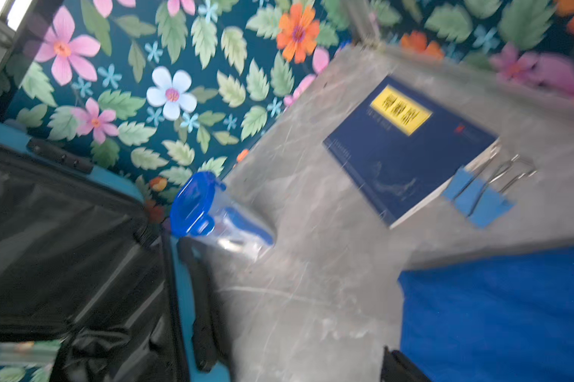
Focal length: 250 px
Which lateral side of the fingertips, as seen in the photo, is the dark-blue book on?
[A] right [B] left
Answer:
A
Is the dark-blue book a place that the blue cloth at <510, 330> reaches by moving closer to the camera or farther from the camera?
[A] closer [B] farther
Answer:
B
gripper left or right of the blue binder clip?
[A] left [B] right
Answer:
A
